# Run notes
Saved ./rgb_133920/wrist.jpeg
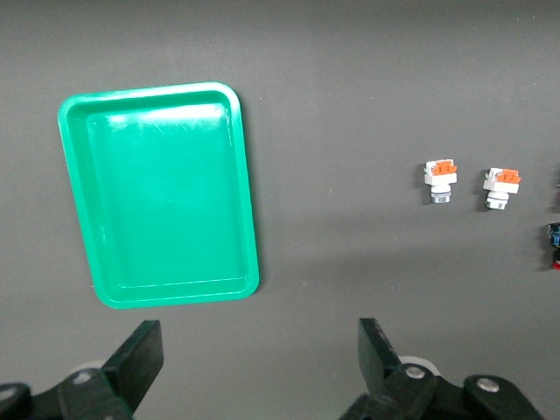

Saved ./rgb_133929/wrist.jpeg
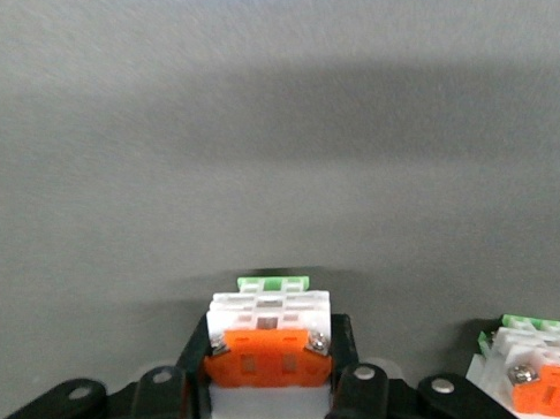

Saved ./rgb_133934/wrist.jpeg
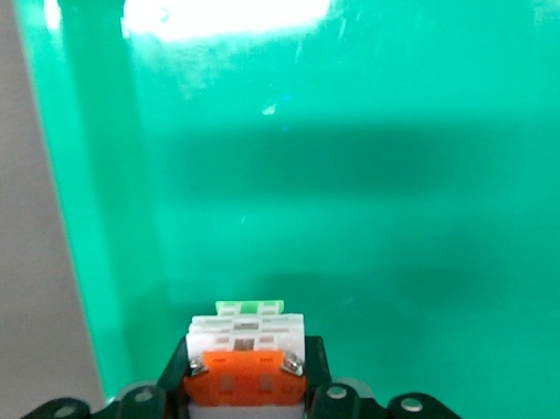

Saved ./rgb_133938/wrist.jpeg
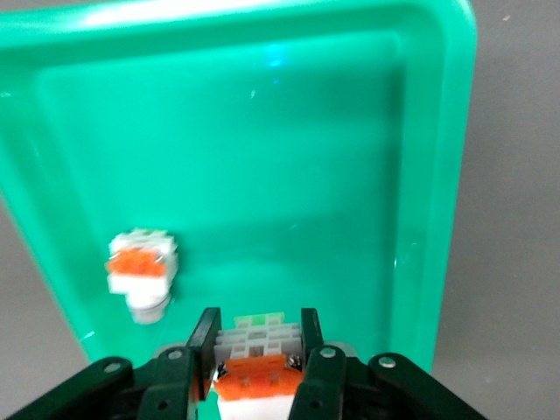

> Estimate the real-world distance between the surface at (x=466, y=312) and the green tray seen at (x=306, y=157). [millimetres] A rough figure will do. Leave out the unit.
190
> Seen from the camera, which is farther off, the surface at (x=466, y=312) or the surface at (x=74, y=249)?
surface at (x=466, y=312)
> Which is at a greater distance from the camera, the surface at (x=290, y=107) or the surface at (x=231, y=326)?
surface at (x=231, y=326)
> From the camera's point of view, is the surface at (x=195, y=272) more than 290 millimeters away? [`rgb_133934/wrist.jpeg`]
no
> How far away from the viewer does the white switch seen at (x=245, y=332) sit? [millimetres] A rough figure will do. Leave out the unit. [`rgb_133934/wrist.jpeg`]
137
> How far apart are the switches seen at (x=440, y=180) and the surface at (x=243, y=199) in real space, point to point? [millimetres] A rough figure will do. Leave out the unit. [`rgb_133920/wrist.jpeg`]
294
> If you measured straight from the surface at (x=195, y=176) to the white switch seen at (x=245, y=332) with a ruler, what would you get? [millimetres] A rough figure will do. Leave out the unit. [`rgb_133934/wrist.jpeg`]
75
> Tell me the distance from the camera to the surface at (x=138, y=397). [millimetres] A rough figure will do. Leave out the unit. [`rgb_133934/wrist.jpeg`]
115
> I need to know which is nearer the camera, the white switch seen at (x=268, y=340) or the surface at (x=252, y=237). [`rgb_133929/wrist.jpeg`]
white switch seen at (x=268, y=340)
